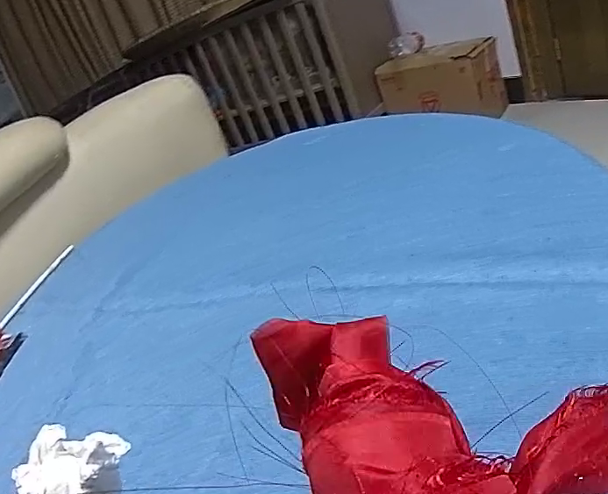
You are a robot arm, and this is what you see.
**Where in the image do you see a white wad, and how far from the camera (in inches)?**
(66, 464), 8.5 inches

